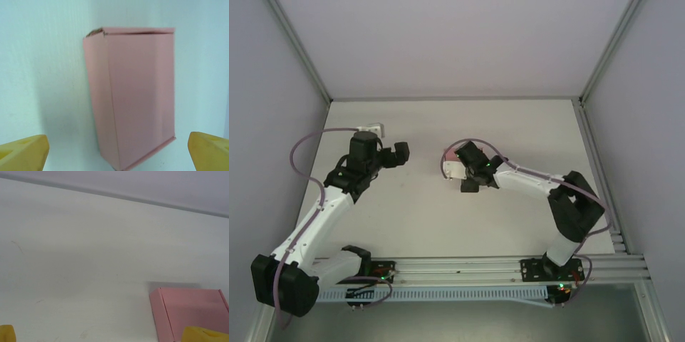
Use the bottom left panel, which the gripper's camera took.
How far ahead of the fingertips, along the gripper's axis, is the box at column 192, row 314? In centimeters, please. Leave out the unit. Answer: 16.3
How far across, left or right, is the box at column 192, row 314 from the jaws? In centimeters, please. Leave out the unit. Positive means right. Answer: 16.7
